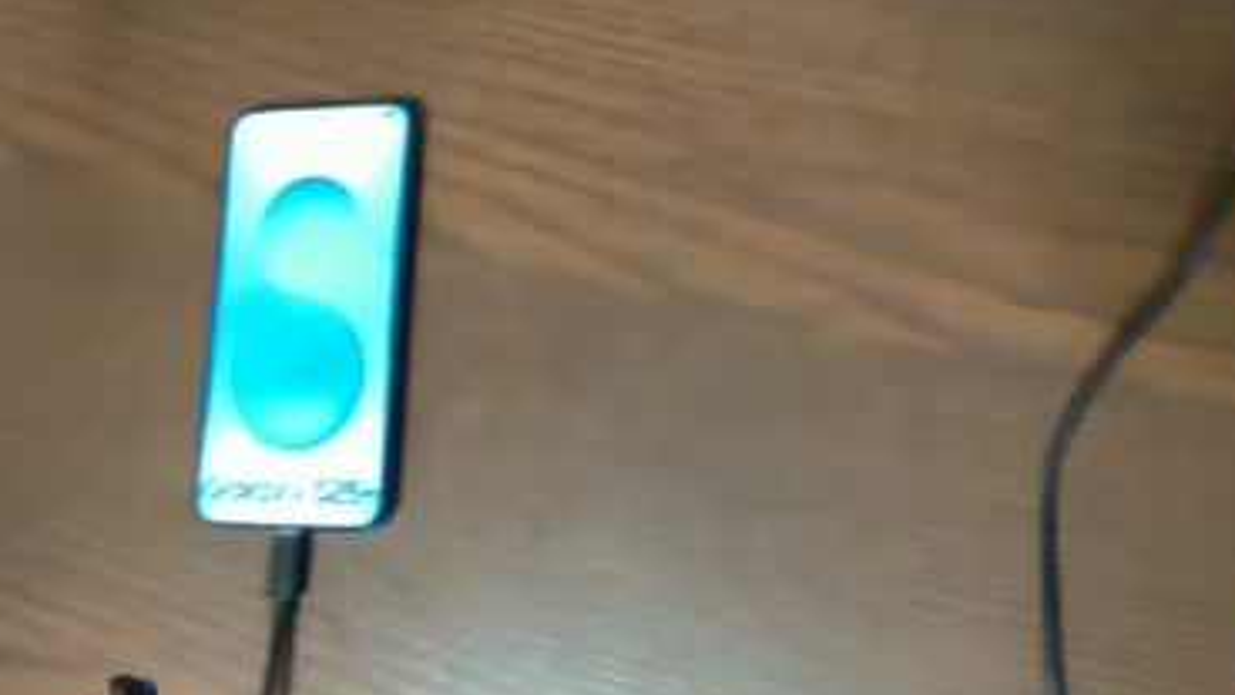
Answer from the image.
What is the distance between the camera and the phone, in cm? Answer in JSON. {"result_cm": 39.6}
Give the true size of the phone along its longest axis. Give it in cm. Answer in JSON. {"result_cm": 15.5}
